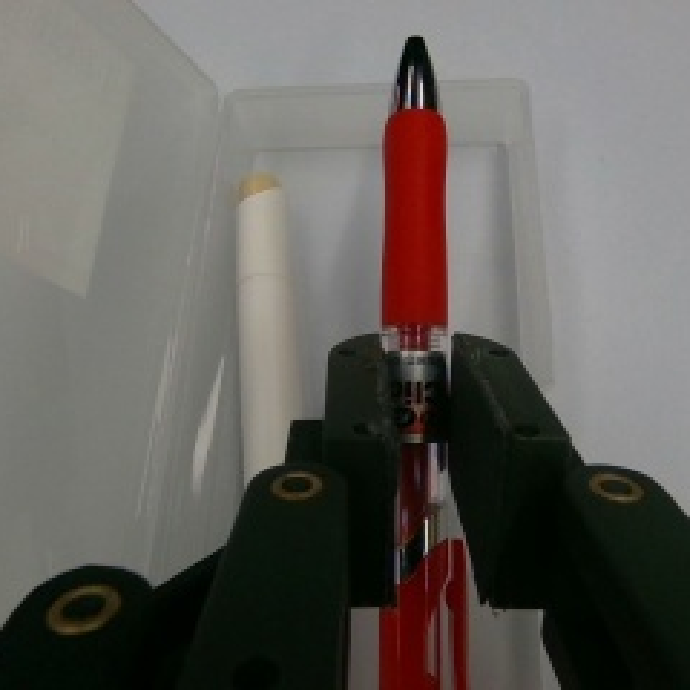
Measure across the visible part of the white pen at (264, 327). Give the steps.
Physical size ≈ 1.2 cm
Edge pixels: (240, 329), (294, 326)
Size in the image = sqrt((294 - 240)^2 + (329 - 326)^2) = 54 px
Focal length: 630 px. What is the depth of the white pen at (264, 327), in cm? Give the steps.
Depth = focal length * physical size / size in the image = 630 * 1.2 / 54 = 14.0 cm
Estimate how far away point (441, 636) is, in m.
0.089
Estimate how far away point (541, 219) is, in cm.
15.2
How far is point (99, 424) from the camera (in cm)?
11.7
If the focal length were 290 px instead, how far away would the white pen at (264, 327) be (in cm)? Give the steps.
Depth = focal length * physical size / size in the image = 290 * 1.2 / 54 = 6.4 cm
